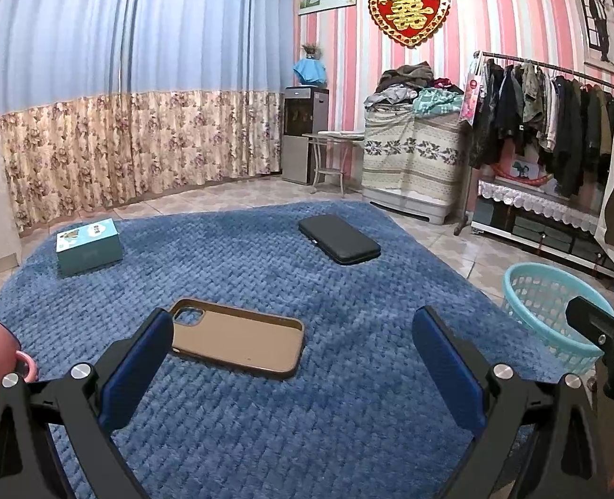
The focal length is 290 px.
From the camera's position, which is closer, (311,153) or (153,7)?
(153,7)

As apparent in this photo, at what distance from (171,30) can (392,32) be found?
2040mm

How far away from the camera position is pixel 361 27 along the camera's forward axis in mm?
2277

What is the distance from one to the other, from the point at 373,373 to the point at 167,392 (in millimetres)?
184

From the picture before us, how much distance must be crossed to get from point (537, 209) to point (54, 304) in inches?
93.97

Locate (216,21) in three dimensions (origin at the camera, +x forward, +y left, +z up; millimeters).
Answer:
(2047, 836, 2150)

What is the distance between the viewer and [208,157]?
264.4cm

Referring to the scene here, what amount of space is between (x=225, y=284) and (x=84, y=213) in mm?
2273

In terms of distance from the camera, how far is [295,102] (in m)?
2.777

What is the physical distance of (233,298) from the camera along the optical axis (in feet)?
1.129

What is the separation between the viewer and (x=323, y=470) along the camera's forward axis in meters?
0.165

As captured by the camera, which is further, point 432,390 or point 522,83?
point 522,83

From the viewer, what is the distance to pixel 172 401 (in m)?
0.204

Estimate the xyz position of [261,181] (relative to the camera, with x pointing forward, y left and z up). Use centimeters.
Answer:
(304.2, 48.6, 72.6)

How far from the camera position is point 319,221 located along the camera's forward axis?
0.533m

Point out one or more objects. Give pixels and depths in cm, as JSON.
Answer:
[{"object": "brown leather phone case", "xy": [239, 337], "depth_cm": 28.3}]

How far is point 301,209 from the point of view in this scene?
0.605 m

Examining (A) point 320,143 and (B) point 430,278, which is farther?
(A) point 320,143
